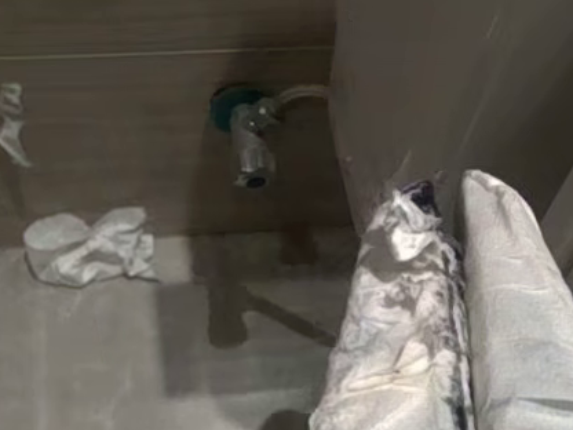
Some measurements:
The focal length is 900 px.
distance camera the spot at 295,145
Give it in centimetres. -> 76.8 centimetres.
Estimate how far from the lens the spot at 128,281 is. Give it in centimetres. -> 85.9 centimetres.
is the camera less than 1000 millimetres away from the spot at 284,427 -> Yes.
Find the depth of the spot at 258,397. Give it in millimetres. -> 808 millimetres.
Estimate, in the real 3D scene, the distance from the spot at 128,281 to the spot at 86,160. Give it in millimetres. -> 154 millimetres.
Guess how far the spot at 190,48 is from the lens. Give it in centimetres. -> 65.5 centimetres.
